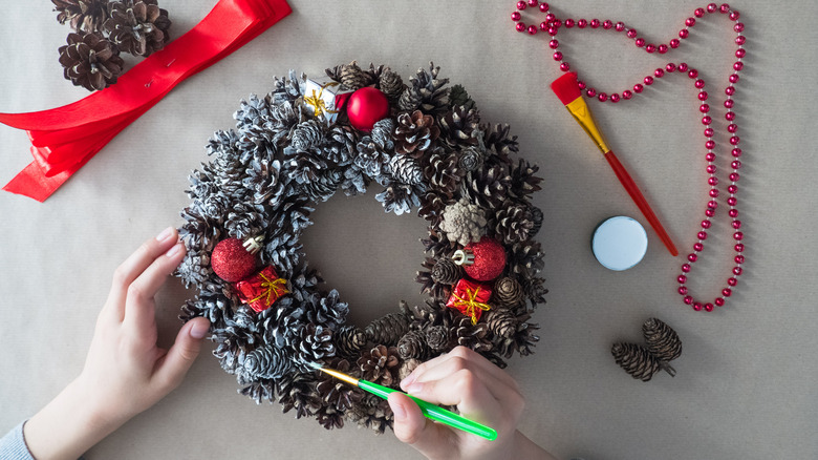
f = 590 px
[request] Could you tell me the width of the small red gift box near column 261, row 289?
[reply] About 3.0 centimetres.
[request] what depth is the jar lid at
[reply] About 54.6 centimetres.
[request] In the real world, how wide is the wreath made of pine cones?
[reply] About 29.8 centimetres.
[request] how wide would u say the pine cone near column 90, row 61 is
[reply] About 4.6 centimetres.
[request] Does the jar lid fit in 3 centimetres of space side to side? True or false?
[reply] False.
